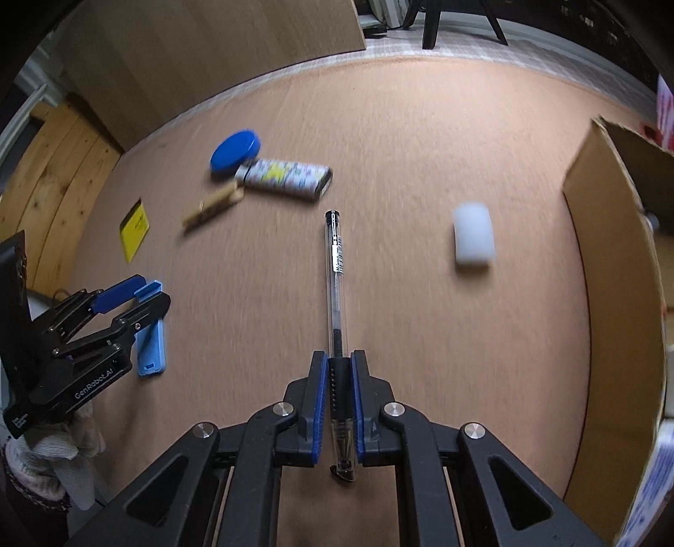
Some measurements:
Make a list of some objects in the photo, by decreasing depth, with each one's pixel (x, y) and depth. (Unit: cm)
- yellow black card: [135, 226]; 23.5 cm
- blue round lid: [240, 147]; 19.0 cm
- wooden clothespin: [230, 194]; 17.7 cm
- patterned lighter: [309, 182]; 15.6 cm
- white cylinder: [475, 245]; 11.6 cm

